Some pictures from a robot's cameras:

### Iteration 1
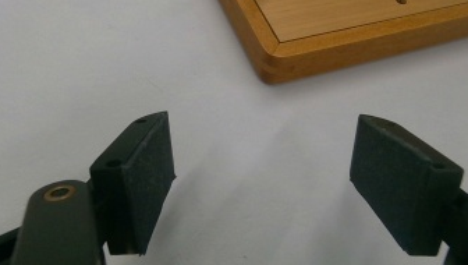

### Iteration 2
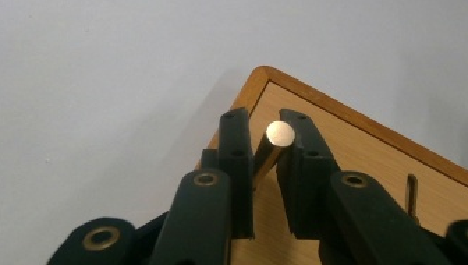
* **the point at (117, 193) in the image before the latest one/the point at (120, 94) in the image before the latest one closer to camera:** point at (117, 193) in the image before the latest one
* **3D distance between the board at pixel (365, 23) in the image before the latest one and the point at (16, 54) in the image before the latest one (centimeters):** 17.5
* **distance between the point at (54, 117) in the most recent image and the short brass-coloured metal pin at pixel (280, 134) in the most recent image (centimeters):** 9.4
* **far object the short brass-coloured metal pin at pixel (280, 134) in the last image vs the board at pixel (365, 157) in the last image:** board
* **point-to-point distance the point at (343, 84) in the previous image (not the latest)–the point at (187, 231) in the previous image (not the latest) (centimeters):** 10.7
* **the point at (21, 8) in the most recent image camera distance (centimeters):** 14.2
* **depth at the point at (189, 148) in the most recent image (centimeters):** 13.6
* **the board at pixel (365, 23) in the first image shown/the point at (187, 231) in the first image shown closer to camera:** point at (187, 231) in the first image shown
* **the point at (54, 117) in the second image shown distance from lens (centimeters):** 12.3
